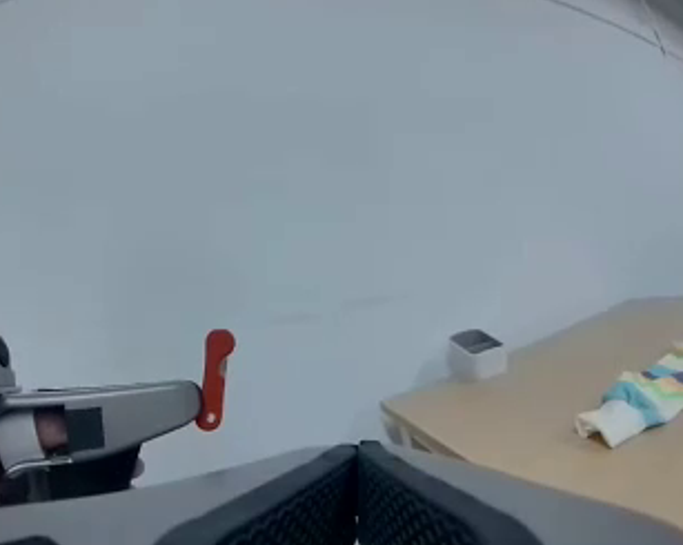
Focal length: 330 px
Is the point at column 136, row 397 more than 200 mm from where the picture was taken? (yes/no)
Answer:
no
From where this photo was taken, how far away is the point at column 572, row 121?
Answer:
That's 1058 mm.
How much distance separates the camera from the point at column 377, row 85?
Answer:
It's 873 mm away.
